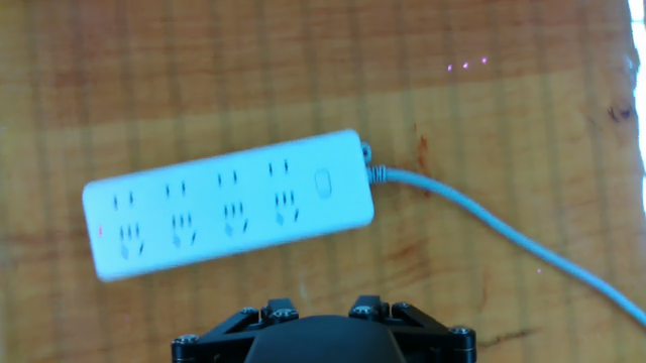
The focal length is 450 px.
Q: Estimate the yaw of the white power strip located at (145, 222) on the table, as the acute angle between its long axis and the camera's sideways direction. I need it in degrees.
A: around 12°
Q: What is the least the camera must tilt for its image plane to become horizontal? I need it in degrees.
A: around 2°
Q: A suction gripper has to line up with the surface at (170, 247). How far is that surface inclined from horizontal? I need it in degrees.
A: around 1°
